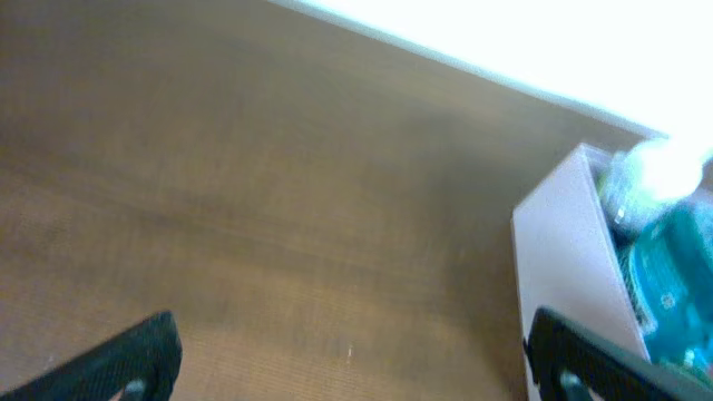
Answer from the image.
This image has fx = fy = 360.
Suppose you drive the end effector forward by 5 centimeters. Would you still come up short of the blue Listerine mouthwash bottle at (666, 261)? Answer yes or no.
yes
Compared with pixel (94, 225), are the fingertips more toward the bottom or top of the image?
bottom
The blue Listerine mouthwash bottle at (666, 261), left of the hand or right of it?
right
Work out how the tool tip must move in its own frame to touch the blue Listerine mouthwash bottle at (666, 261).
right by 17.1 centimeters, then down by 4.5 centimeters, then forward by 9.2 centimeters
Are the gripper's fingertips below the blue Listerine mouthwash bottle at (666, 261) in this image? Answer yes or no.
yes
